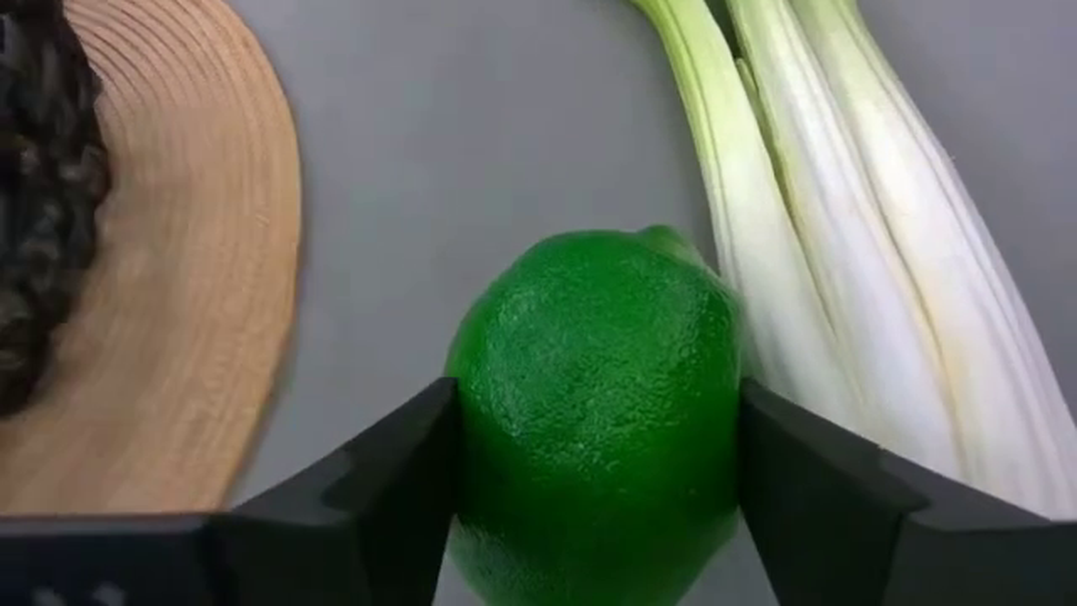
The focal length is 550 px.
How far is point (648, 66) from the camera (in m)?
0.194
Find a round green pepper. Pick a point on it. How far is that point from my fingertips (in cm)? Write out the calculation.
Where the fingertips would meet: at (594, 403), depth ≈ 11.0 cm
Round green pepper: at (598, 404), depth ≈ 9.0 cm
Forward = object depth − fingertip depth = 9.0 − 11.0 = -2.0 cm
Right of the fingertips ≈ -0.1 cm
Down from the fingertips ≈ -0.3 cm
Distance = √(forward² + right² + down²) = √((-2.0)² + (-0.1)² + (-0.3)²) = 2.0 cm
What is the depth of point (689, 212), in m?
0.172
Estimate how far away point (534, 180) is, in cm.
18.0
